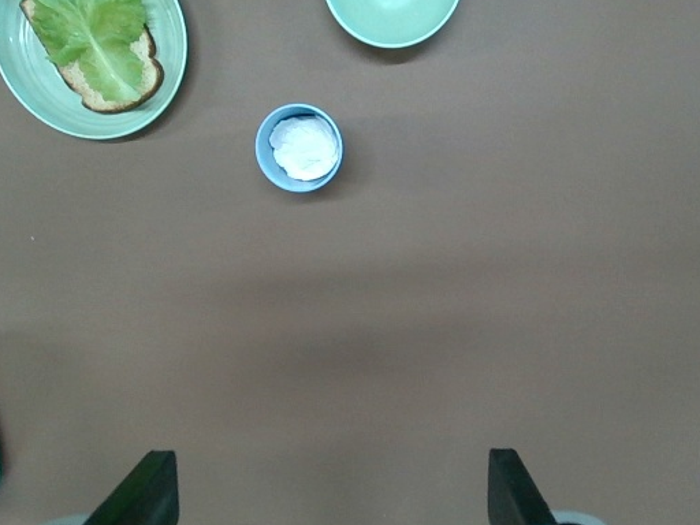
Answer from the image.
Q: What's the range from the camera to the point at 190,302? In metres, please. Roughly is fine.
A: Depth: 0.62 metres.
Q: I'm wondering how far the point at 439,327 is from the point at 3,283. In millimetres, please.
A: Around 512 millimetres, point to point.
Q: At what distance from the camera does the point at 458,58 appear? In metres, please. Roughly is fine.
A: Roughly 0.55 metres from the viewpoint.
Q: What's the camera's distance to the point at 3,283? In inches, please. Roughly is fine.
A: Roughly 25 inches.
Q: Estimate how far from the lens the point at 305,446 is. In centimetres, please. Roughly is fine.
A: 66 centimetres, roughly.
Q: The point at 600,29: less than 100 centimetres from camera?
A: Yes.
